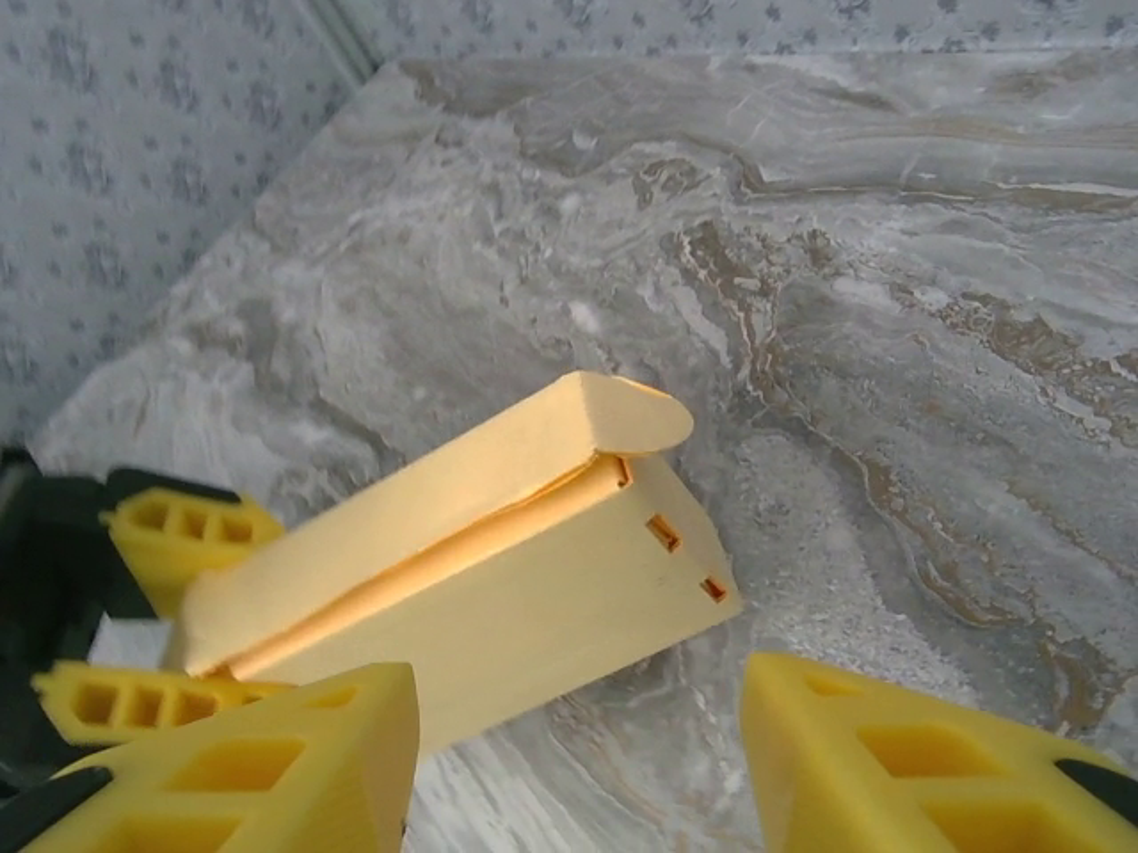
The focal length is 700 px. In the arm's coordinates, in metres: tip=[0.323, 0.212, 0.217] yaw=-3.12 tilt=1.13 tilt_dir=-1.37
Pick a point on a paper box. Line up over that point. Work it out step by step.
Paper box: pixel (539, 555)
Where the gripper would land: (784, 851)
Error right in the image ~ -0.033 m
Error up in the image ~ 0.056 m
Image right, in the arm's axes = (cos(yaw), sin(yaw)) = (cos(-3.12), sin(-3.12)) = (-1.000, -0.022)
Image up, in the arm's axes = (-sin(yaw), cos(yaw)) = (0.022, -1.000)
Move = error right * image right + error up * image up = -0.033 * (-1.000, -0.022) + 0.056 * (0.022, -1.000) = (0.034, -0.055) m
Goal = tip + move = (0.323, 0.212) + (0.034, -0.055) = (0.357, 0.157) m
Distance to move = sqrt(0.034**2 + (-0.055)**2) = 0.065 m
Lined up before the move (within 0.02 m)? 0.065 >= 0.02, so no
